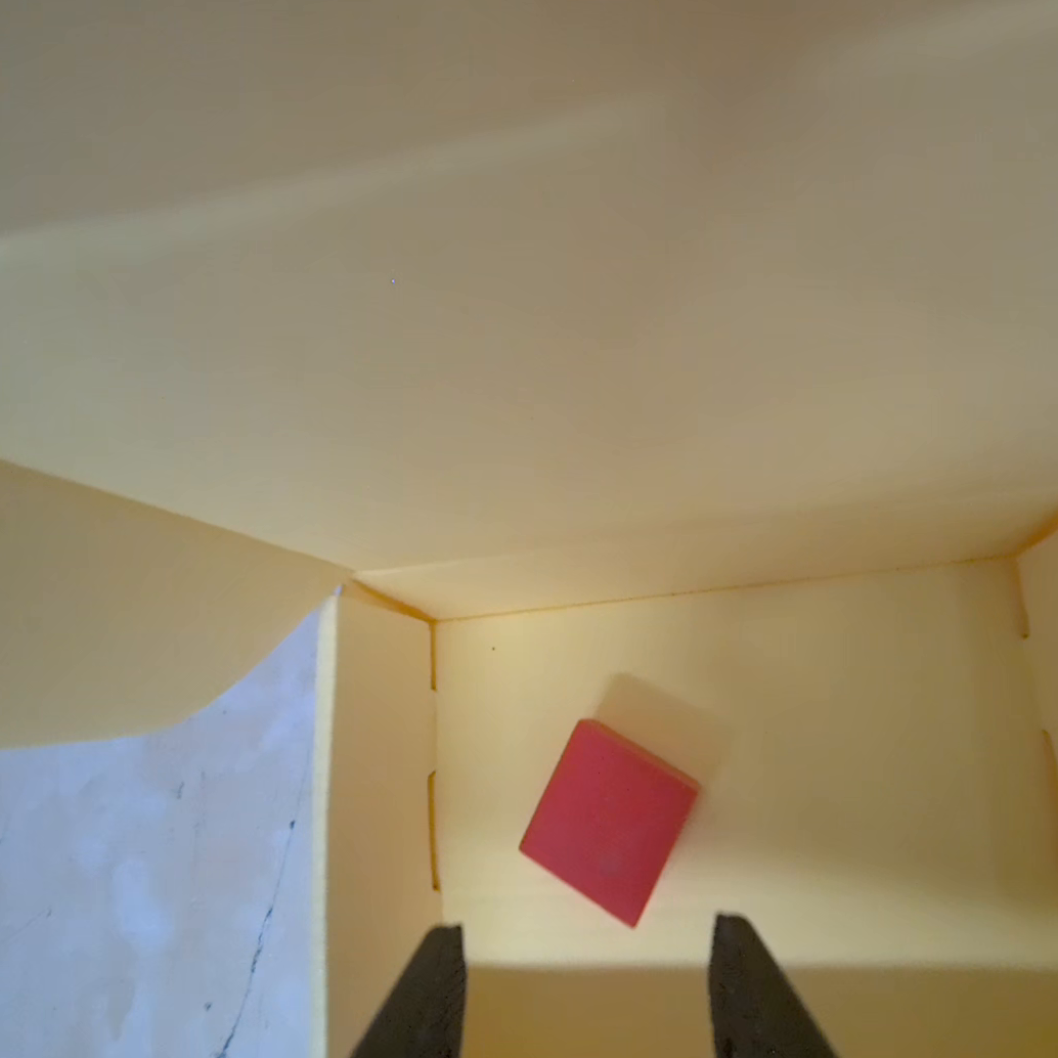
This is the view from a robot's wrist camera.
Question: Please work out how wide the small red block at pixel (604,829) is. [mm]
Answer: Edge to edge, the small red block at pixel (604,829) spans 30 mm.

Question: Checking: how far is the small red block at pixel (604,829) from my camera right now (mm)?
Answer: The small red block at pixel (604,829) lies at roughly 151 mm from the camera.

